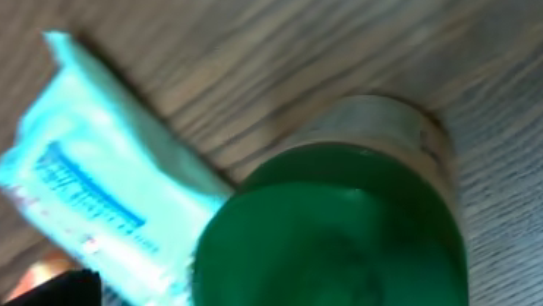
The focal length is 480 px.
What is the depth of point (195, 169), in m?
0.191
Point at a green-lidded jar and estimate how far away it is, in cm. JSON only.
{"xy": [330, 283], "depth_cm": 10.5}
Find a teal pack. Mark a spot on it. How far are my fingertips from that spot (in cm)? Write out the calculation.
Where the fingertips would meet: at (326, 297), depth: about 9.5 cm
Teal pack: at (103, 180), depth: about 18.6 cm
Ahead = object depth - fingertip depth = 18.6 - 9.5 = 9.1 cm
Right of the fingertips: about -8.8 cm
Down from the fingertips: about -1.2 cm
Distance = sqrt(ahead^2 + right^2 + down^2) = sqrt(9.1^2 + (-8.8)^2 + (-1.2)^2) = 12.7 cm
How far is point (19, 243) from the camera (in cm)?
23.8
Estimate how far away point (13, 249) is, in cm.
24.0
